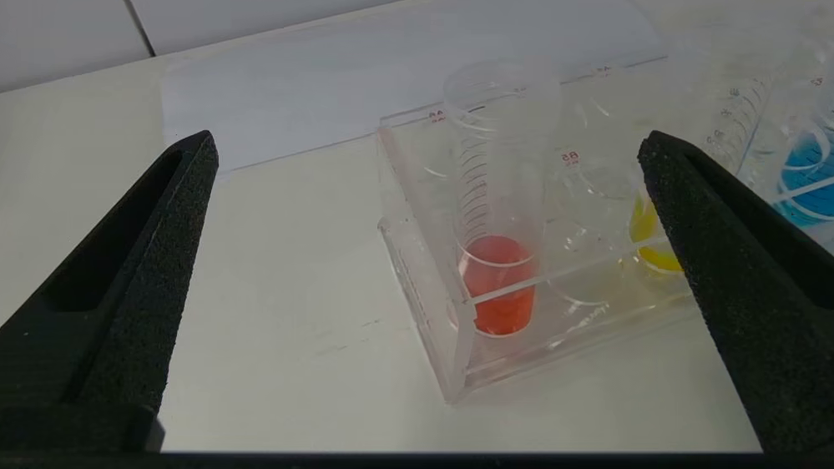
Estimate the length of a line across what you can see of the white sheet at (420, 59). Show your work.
Actual span: about 31.5 cm
Edges: (163, 125), (632, 5)
Span in the image = sqrt((632 - 163)^2 + (125 - 5)^2) = 484 px
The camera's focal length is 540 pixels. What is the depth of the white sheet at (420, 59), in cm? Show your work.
Depth = focal length * actual span / span in the image = 540 * 31.5 / 484 = 35.1 cm
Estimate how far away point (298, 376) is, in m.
0.222
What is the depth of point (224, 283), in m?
0.250
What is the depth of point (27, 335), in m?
0.068
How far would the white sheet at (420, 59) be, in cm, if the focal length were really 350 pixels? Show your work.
Depth = focal length * actual span / span in the image = 350 * 31.5 / 484 = 22.8 cm
